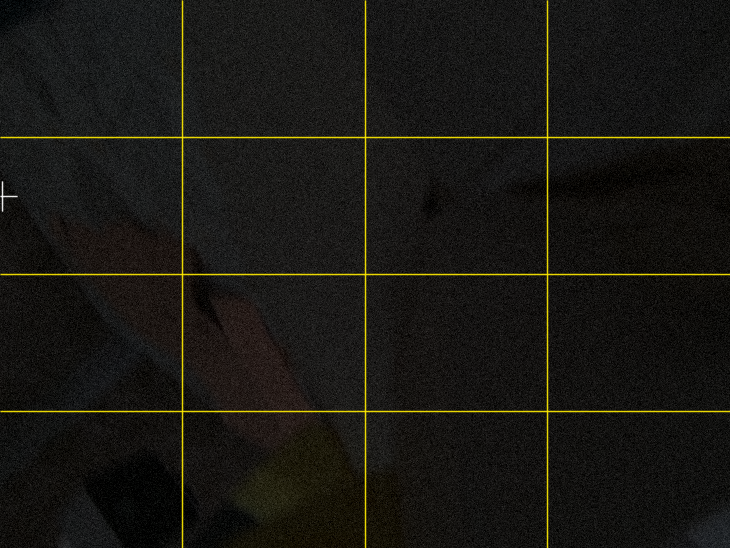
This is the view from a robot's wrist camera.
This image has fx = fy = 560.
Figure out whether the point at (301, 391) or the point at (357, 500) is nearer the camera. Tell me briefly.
That's the point at (357, 500).
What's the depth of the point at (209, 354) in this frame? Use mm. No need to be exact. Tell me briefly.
469 mm, roughly.
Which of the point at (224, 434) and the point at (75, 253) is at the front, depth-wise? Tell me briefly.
The point at (75, 253), I think.
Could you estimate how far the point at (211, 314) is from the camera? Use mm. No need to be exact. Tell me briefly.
429 mm from the camera.
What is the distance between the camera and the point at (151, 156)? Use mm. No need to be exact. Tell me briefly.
Somewhere near 320 mm.
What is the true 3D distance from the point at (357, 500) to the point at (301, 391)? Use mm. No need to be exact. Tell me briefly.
Somewhere around 382 mm.
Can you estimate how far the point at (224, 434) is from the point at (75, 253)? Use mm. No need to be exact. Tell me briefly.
374 mm or so.
